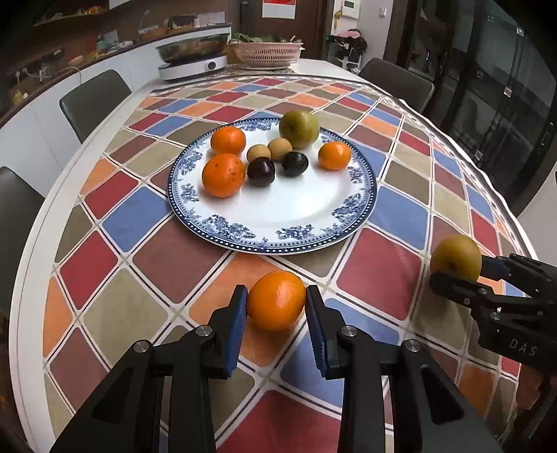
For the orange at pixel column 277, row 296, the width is 1.1 inches.
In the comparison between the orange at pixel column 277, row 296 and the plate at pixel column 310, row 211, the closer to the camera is the orange.
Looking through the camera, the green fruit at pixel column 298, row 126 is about 8.6 inches away.
